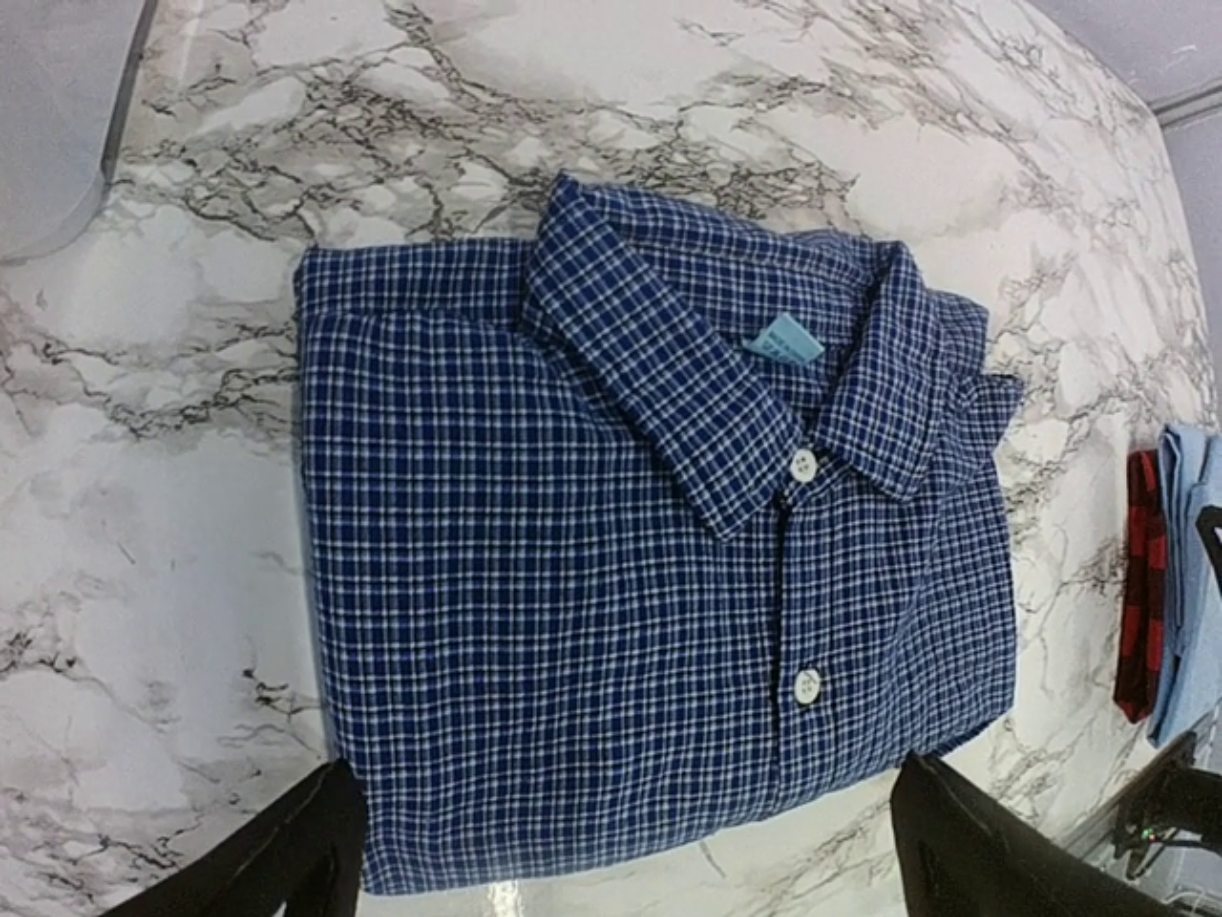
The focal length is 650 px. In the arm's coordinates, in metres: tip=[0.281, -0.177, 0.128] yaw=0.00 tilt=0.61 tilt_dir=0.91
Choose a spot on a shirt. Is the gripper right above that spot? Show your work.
Shirt: at (655, 581)
Where the gripper would land: (505, 672)
Error right in the picture ≈ 0.048 m
Error up in the picture ≈ 0.023 m
Picture right, in the arm's axes = (cos(yaw), sin(yaw)) = (cos(0.00), sin(0.00)) = (1.000, 0.000)
Picture up, in the arm's axes = (-sin(yaw), cos(yaw)) = (0.000, 1.000)
Move = error right × picture right + error up × picture up = 0.048 × (1.000, 0.000) + 0.023 × (0.000, 1.000) = (0.048, 0.023) m
Goal = tip + move = (0.281, -0.177) + (0.048, 0.023) = (0.329, -0.154) m
Length of the move = √(0.048² + 0.023²) = 0.053 m
Lined up (within 0.02 m)? 0.053 ≥ 0.02, so no
